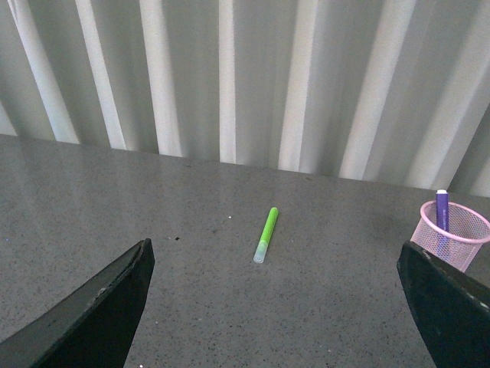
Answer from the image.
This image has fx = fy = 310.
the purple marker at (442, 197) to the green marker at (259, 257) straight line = 11.0 inches.
